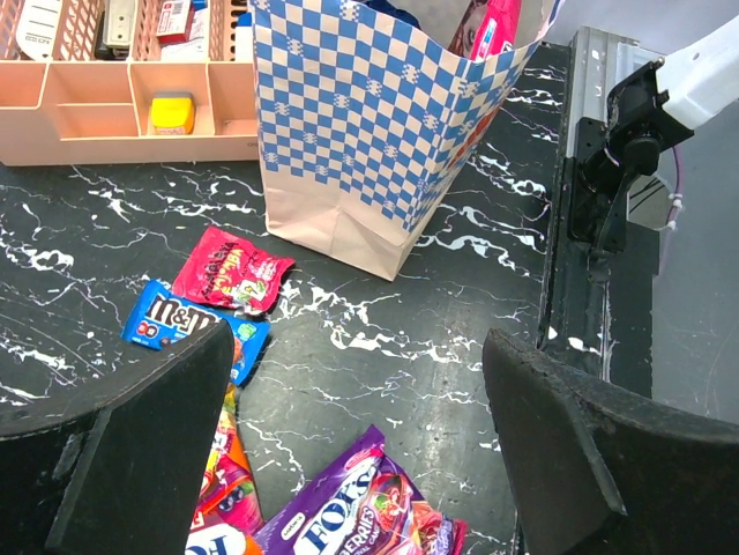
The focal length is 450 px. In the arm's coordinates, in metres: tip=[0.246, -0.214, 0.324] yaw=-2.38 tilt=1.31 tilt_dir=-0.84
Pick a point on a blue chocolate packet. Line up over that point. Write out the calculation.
Blue chocolate packet: pixel (163, 318)
Going straight down, the gripper lands at: (320, 438)
Offset right in the picture ≈ -0.159 m
Offset up in the picture ≈ 0.106 m
Picture right, in the arm's axes = (cos(yaw), sin(yaw)) = (cos(-2.38), sin(-2.38)) = (-0.724, -0.690)
Picture up, in the arm's axes = (-sin(yaw), cos(yaw)) = (0.690, -0.724)
Move = offset right × picture right + offset up × picture up = -0.159 × (-0.724, -0.690) + 0.106 × (0.690, -0.724) = (0.188, 0.033) m
Target = tip + move = (0.246, -0.214) + (0.188, 0.033) = (0.434, -0.181) m
Length of the move = √(0.188² + 0.033²) = 0.191 m
Lined up before moving (within 0.02 m)? 0.191 ≥ 0.02, so no
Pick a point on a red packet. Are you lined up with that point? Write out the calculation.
Red packet: pixel (226, 272)
Going straight down, the gripper lands at: (320, 438)
Offset right in the picture ≈ -0.106 m
Offset up in the picture ≈ 0.162 m
Picture right, in the arm's axes = (cos(yaw), sin(yaw)) = (cos(-2.38), sin(-2.38)) = (-0.724, -0.690)
Picture up, in the arm's axes = (-sin(yaw), cos(yaw)) = (0.690, -0.724)
Move = offset right × picture right + offset up × picture up = -0.106 × (-0.724, -0.690) + 0.162 × (0.690, -0.724) = (0.189, -0.044) m
Target = tip + move = (0.246, -0.214) + (0.189, -0.044) = (0.435, -0.258) m
Length of the move = √(0.189² + (-0.044)²) = 0.194 m
Lined up (within 0.02 m)? 0.194 ≥ 0.02, so no
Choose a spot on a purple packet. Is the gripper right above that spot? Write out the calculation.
Purple packet: pixel (360, 508)
Going straight down, the gripper lands at: (320, 438)
Offset right in the picture ≈ 0.035 m
Offset up in the picture ≈ -0.058 m
Picture right, in the arm's axes = (cos(yaw), sin(yaw)) = (cos(-2.38), sin(-2.38)) = (-0.724, -0.690)
Picture up, in the arm's axes = (-sin(yaw), cos(yaw)) = (0.690, -0.724)
Move = offset right × picture right + offset up × picture up = 0.035 × (-0.724, -0.690) + (-0.058) × (0.690, -0.724) = (-0.065, 0.018) m
Target = tip + move = (0.246, -0.214) + (-0.065, 0.018) = (0.181, -0.196) m
Length of the move = √((-0.065)² + 0.018²) = 0.067 m
Lined up (within 0.02 m)? 0.067 ≥ 0.02, so no
